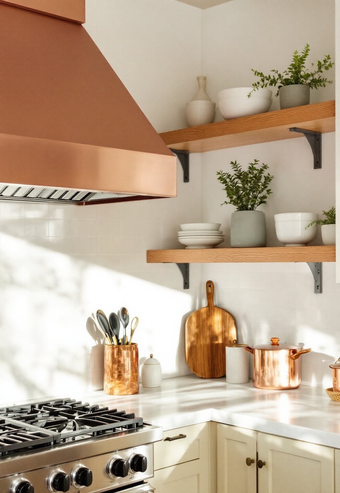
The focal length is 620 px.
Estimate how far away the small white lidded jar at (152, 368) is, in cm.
311.5
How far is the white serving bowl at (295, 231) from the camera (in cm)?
279.5
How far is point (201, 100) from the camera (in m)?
3.316
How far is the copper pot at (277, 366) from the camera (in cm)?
295.5
